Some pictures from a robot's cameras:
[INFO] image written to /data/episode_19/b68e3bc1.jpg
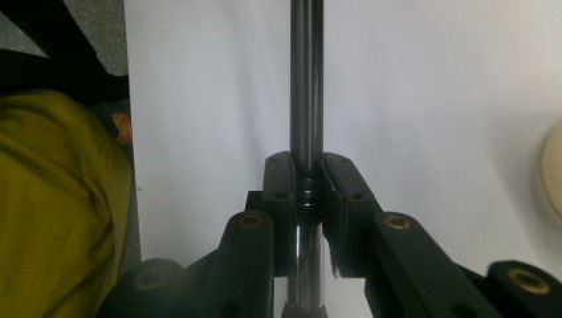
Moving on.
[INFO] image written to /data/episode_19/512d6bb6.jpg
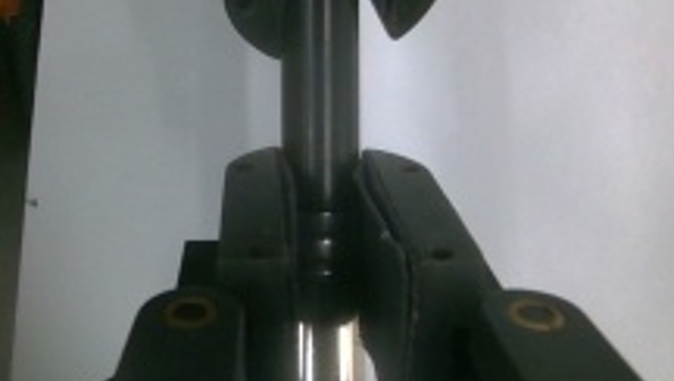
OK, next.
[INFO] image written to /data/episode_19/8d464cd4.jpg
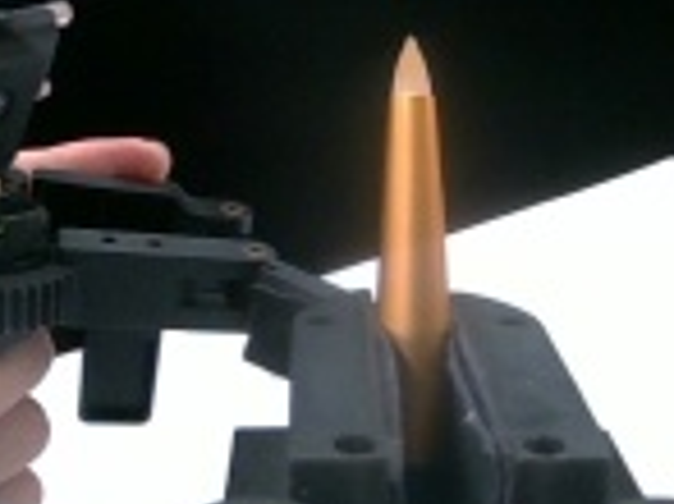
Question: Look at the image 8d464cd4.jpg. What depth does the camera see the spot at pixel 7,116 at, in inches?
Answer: 8.5 in

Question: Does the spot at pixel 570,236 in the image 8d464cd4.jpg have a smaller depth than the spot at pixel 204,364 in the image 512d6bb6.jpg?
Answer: no

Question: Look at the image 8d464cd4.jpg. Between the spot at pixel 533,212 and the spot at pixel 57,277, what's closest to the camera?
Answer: the spot at pixel 57,277

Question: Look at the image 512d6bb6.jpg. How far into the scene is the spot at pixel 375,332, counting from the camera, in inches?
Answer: 3.5 in

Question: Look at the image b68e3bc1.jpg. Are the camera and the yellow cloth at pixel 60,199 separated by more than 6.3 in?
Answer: yes

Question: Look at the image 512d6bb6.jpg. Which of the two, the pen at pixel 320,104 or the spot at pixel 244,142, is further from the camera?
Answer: the spot at pixel 244,142

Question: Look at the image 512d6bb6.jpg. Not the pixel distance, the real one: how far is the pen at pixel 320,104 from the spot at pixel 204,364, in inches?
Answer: 1.7 in

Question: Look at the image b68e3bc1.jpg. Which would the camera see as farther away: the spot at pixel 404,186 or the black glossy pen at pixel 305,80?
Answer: the spot at pixel 404,186

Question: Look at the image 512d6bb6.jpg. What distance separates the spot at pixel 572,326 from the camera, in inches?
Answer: 2.8 in

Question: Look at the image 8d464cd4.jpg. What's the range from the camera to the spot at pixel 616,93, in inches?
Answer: 56.0 in

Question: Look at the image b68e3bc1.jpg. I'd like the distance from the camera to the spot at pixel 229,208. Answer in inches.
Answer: 8.0 in

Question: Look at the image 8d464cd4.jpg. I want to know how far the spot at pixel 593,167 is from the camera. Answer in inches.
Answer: 56.7 in

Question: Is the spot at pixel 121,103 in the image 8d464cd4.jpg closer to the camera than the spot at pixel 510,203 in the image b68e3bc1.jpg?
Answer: no

